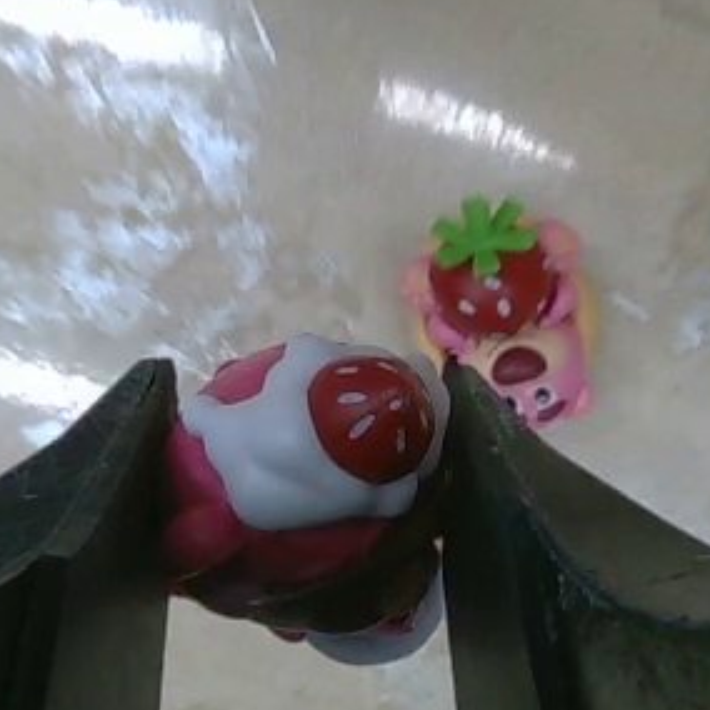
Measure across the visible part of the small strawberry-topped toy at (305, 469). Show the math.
Actual span ≈ 3.8 cm
Edges: (297, 638), (312, 336)
Span in pixels = √((312 − 297)² + (638 − 336)²) = 302 px
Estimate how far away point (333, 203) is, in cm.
29.5
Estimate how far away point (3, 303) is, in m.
0.308
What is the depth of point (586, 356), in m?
0.272
